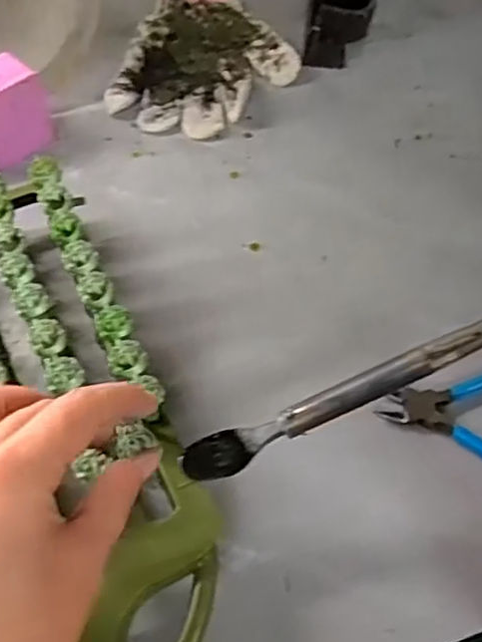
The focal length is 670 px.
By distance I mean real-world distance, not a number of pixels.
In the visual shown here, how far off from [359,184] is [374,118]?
85mm

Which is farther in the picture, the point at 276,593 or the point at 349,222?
the point at 349,222

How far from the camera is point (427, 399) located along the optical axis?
0.424 meters

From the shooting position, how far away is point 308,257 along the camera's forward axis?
49.2 cm

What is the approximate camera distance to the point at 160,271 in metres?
0.481

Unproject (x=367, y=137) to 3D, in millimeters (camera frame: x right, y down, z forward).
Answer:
(110, -159, 571)

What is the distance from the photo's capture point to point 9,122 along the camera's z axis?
0.488m

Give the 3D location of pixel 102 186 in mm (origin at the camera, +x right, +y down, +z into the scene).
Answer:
(-109, -105, 515)

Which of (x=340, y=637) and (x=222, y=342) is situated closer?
(x=340, y=637)

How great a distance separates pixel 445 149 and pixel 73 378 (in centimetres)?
37.7

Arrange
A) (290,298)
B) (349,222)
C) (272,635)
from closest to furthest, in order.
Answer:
1. (272,635)
2. (290,298)
3. (349,222)

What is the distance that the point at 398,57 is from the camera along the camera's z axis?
622 mm

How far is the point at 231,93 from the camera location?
570 mm

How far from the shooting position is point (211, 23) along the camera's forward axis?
2.039 feet

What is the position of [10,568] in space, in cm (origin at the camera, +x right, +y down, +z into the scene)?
(-7.5, 8.0, 21.9)

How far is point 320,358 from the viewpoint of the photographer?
430mm

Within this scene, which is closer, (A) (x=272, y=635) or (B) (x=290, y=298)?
(A) (x=272, y=635)

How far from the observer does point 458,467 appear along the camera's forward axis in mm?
408

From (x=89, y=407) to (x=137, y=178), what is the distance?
305mm

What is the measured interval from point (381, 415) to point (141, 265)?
0.198 m

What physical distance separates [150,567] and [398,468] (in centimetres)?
16.3

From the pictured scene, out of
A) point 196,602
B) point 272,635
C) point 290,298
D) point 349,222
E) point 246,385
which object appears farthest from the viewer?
point 349,222

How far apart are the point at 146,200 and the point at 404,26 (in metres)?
0.331
